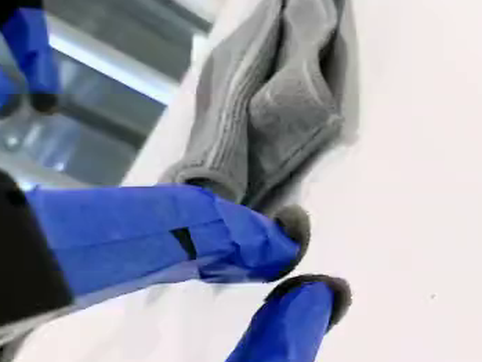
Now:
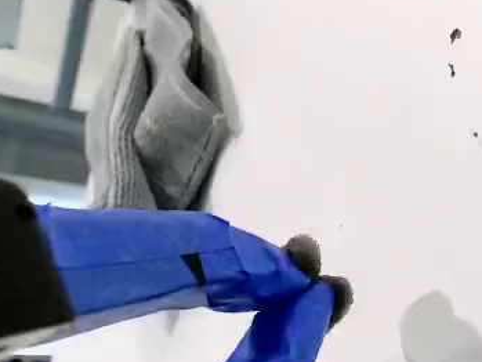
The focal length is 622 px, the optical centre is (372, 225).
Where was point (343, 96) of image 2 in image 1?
[479, 170]
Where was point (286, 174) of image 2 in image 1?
[390, 211]
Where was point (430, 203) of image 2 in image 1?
out of view
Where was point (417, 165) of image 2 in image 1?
out of view
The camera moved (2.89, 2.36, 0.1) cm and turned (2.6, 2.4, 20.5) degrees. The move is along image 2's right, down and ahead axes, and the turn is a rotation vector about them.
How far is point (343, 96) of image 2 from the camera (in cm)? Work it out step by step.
In image 1: (479, 170)
Lens distortion: small
Without the rotation = (479, 170) rotated by (-2.6, -2.4, -20.5) degrees = (432, 169)
Parallax in x = 432 - 343 = 89 px
Pixels from centre = 432 - 372 = 60 px
Depth = (focal length * move right - pixels from centre * move ahead) / parallax = (622 * 2.89 - 60 * 0.1) / 89 = (1797.58 - 6) / 89 = 1791.58 / 89 = 20.1 cm
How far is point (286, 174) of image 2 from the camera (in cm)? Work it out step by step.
In image 1: (390, 211)
Lens distortion: small
Without the rotation = (390, 211) rotated by (-2.6, -2.4, -20.5) degrees = (363, 238)
Parallax in x = 363 - 286 = 77 px
Pixels from centre = 363 - 372 = -9 px
Depth = (focal length * move right - pixels from centre * move ahead) / parallax = (622 * 2.89 - (-9) * 0.1) / 77 = (1797.58 - (-0.9)) / 77 = 1798.48 / 77 = 23.4 cm
